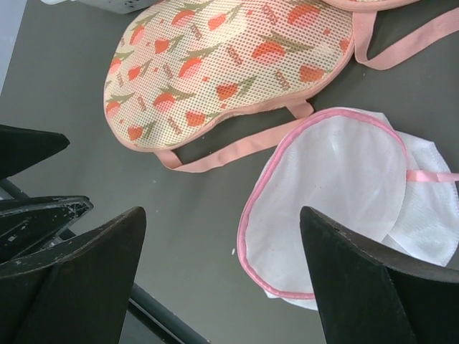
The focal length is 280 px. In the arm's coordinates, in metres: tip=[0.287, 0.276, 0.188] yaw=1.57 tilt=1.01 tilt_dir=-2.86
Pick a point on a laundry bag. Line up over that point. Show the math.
Laundry bag: pixel (381, 180)
Where the gripper would land: (279, 205)
Offset right in the picture ~ 0.087 m
Offset up in the picture ~ 0.022 m
Picture right, in the arm's axes = (cos(yaw), sin(yaw)) = (cos(1.57), sin(1.57)) = (0.001, 1.000)
Picture up, in the arm's axes = (-sin(yaw), cos(yaw)) = (-1.000, 0.001)
Move = offset right * picture right + offset up * picture up = 0.087 * (0.001, 1.000) + 0.022 * (-1.000, 0.001) = (-0.022, 0.087) m
Target = tip + move = (0.287, 0.276) + (-0.022, 0.087) = (0.265, 0.363) m
Distance to move = sqrt((-0.022)**2 + 0.087**2) = 0.090 m
Already lined up (within 0.02 m)? 0.090 >= 0.02, so no
